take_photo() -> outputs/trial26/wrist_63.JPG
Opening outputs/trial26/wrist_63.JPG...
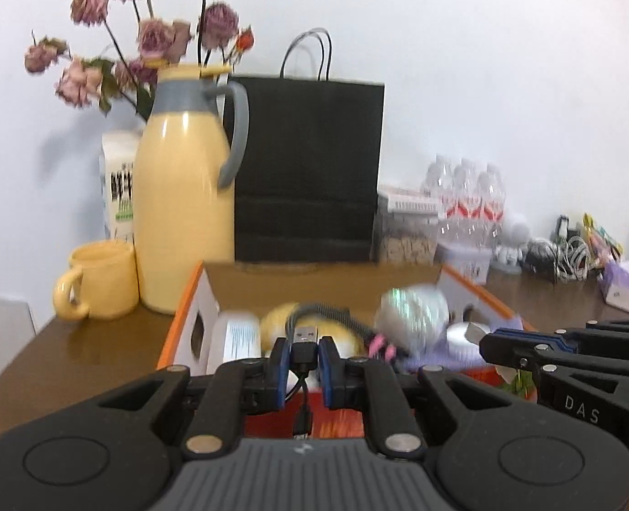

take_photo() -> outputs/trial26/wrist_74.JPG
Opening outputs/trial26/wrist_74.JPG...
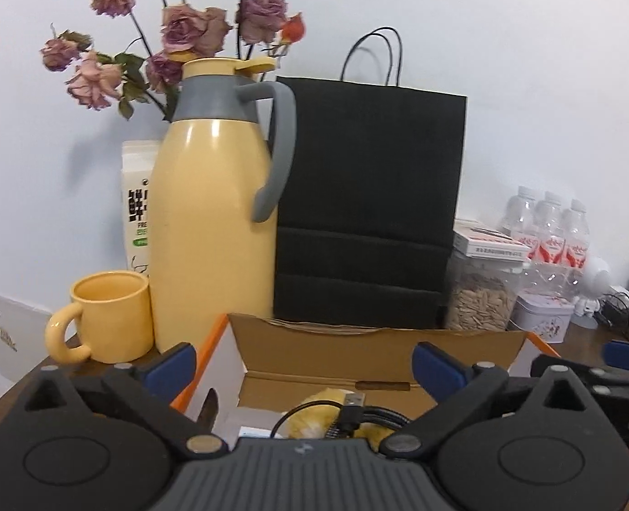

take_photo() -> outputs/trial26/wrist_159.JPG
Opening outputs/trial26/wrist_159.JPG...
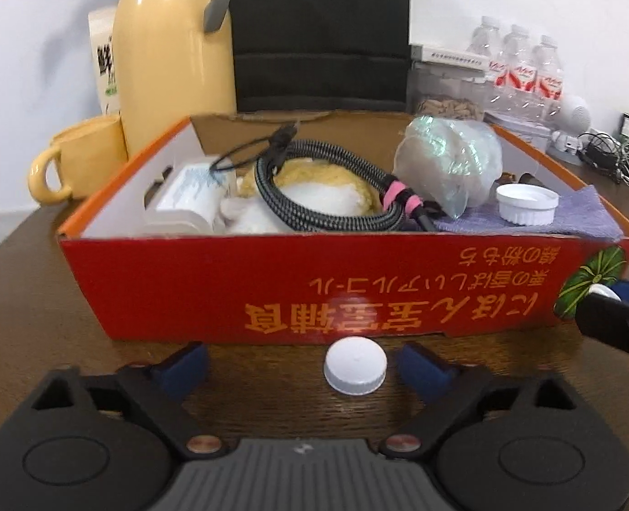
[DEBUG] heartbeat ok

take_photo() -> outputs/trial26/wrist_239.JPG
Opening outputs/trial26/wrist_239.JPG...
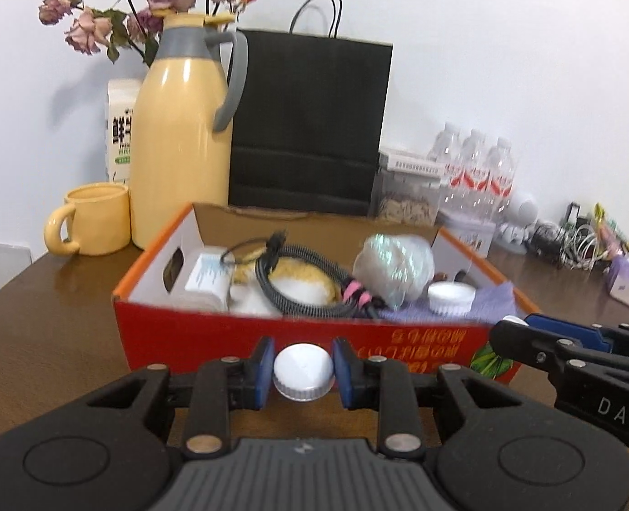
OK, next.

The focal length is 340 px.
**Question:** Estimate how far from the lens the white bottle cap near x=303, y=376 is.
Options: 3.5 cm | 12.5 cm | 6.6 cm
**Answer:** 12.5 cm

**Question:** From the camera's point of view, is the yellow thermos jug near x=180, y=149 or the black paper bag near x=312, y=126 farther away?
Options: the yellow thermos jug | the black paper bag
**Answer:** the black paper bag

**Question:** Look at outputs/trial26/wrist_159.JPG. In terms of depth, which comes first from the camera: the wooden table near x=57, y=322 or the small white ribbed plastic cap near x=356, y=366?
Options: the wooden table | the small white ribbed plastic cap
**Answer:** the small white ribbed plastic cap

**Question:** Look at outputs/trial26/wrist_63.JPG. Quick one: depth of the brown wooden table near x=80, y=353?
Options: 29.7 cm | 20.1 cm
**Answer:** 29.7 cm

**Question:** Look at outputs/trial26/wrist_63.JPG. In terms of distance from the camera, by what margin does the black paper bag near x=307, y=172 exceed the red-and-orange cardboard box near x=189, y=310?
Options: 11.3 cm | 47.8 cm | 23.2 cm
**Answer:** 23.2 cm

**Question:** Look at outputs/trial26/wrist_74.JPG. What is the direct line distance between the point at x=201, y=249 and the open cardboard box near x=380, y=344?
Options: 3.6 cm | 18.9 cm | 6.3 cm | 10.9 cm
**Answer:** 18.9 cm

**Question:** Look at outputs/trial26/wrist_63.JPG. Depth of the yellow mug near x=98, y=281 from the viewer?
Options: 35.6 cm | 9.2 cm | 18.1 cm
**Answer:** 35.6 cm

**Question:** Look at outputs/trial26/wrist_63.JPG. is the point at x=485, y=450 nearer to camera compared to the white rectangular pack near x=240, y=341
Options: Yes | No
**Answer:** Yes

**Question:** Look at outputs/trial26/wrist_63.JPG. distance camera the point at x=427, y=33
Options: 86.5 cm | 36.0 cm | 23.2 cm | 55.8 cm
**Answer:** 55.8 cm

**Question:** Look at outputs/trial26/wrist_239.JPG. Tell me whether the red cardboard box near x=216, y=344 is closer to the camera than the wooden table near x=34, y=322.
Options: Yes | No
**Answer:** Yes

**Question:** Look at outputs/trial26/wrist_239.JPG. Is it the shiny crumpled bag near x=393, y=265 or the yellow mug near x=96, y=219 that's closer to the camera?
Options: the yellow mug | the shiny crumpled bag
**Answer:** the shiny crumpled bag

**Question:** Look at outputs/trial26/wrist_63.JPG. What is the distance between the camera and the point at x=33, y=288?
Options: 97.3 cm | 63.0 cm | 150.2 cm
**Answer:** 63.0 cm

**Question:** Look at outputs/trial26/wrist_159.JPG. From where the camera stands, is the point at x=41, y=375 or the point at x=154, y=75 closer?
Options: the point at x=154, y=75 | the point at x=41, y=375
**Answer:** the point at x=41, y=375

